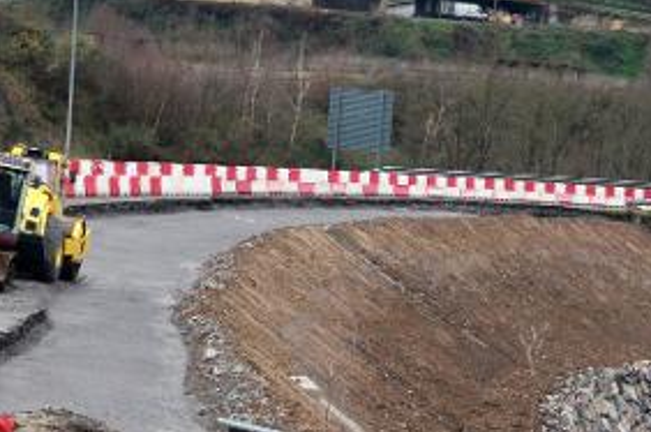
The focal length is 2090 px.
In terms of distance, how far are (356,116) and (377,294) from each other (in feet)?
113

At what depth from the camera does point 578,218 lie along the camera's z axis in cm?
6323

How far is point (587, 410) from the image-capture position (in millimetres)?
35256

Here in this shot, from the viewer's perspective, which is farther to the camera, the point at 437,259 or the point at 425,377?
the point at 437,259

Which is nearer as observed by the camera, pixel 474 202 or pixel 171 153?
pixel 474 202

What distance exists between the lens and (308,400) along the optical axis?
76.2 feet

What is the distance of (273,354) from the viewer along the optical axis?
27.2 meters

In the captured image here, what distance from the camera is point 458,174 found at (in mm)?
72387

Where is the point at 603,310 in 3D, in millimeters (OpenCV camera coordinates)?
(6650, 2265, 50460)

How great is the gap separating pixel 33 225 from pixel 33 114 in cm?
4676

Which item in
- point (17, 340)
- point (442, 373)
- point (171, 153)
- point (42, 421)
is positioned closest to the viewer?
point (42, 421)

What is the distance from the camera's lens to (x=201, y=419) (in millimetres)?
18628

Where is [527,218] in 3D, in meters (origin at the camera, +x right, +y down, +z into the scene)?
(5.79, 0.07, 60.43)

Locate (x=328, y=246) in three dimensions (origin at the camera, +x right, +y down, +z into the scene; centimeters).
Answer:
(7, 65, 4520)

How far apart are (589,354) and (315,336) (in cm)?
1241

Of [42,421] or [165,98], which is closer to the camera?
[42,421]

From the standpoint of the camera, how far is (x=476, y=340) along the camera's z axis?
4104 cm

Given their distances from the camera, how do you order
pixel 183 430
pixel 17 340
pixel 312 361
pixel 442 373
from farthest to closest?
1. pixel 442 373
2. pixel 312 361
3. pixel 17 340
4. pixel 183 430

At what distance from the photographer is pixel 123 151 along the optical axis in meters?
74.8

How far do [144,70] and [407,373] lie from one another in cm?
4763

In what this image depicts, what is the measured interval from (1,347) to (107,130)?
5571 cm

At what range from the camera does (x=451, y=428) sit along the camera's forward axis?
2909 centimetres

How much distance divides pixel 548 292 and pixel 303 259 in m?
10.5
